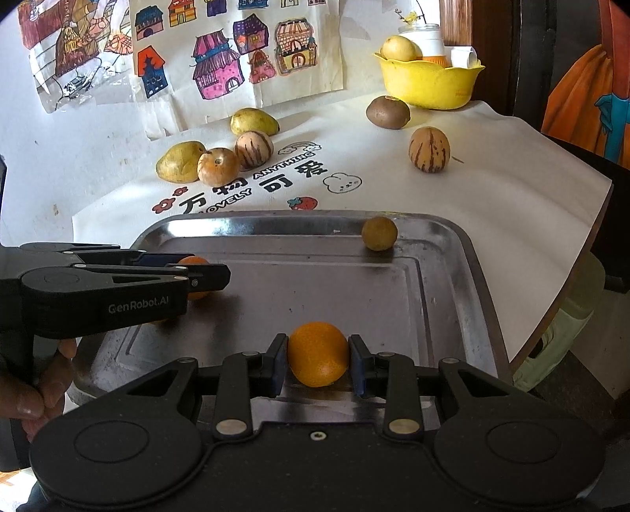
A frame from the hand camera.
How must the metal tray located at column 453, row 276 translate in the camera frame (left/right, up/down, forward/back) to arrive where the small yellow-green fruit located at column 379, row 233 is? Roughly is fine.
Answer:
left: 53 millimeters; up: 32 millimeters; forward: 19 millimeters
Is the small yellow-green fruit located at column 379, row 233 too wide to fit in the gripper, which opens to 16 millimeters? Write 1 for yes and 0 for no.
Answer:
1
